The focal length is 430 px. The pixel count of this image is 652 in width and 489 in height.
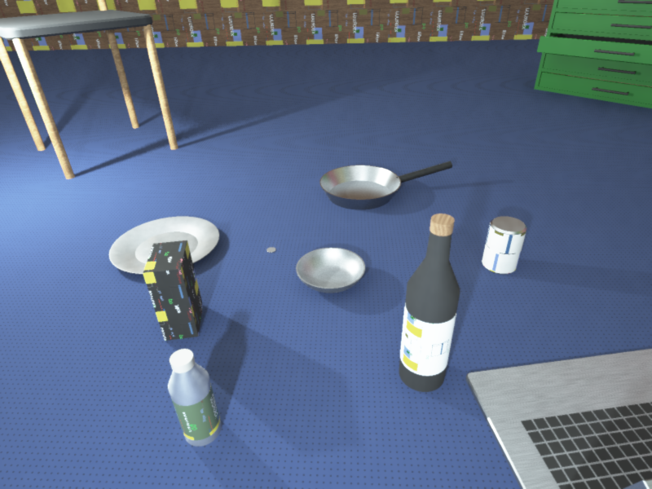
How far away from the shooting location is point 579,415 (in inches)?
25.32

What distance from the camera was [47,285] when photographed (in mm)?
967

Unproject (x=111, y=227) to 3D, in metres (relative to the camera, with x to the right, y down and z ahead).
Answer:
(-0.585, -0.046, 1.176)

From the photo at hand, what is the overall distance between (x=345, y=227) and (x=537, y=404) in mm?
623

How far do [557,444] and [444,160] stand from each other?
3.529ft

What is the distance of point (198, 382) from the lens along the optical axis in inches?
22.80

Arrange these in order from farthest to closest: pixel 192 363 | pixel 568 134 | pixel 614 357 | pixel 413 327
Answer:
pixel 568 134 > pixel 614 357 > pixel 413 327 > pixel 192 363

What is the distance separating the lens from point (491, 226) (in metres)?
0.926

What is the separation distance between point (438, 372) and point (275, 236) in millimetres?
576

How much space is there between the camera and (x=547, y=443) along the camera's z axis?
1.995ft

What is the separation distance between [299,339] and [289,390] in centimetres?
11.6

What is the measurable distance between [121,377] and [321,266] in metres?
0.456

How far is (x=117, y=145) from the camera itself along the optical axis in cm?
172.8

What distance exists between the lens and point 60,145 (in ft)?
4.605

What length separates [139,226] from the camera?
1.140 m

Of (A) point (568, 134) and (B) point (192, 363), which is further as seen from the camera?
(A) point (568, 134)

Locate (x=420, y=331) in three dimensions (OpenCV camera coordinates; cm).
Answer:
(13.9, 12.7, 63.4)

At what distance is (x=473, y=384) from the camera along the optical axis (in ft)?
2.285

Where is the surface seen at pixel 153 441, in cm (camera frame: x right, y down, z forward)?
(-25.6, 29.2, 64.1)

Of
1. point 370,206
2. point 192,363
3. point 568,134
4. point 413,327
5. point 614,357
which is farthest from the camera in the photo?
point 568,134

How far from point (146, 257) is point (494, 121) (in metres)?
1.523

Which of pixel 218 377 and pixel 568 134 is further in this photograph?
pixel 568 134
